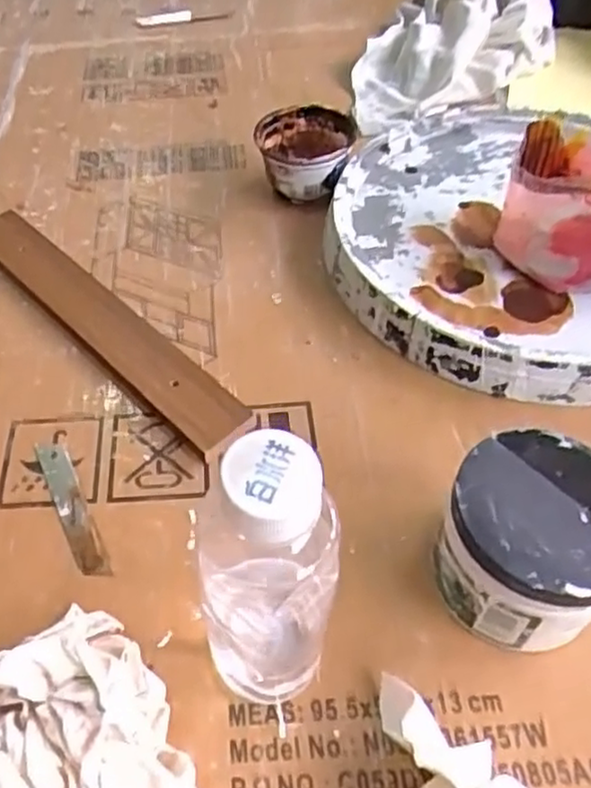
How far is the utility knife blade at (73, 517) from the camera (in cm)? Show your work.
Opposite edges: (47, 444), (98, 575)
Physical size ≈ 8.4 cm
Size in the image = √((98 − 47)² + (575 − 444)²) = 141 px
Focal length ≈ 700 px
Depth = focal length × physical size ÷ size in the image = 700 × 8.4 ÷ 141 = 41.7 cm
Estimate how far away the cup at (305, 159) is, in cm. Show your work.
Opposite edges: (253, 138), (357, 138)
Physical size ≈ 8.5 cm
Size in the image = 357 − 253 = 104 px
Depth = focal length × physical size ÷ size in the image = 700 × 8.5 ÷ 104 = 57.2 cm
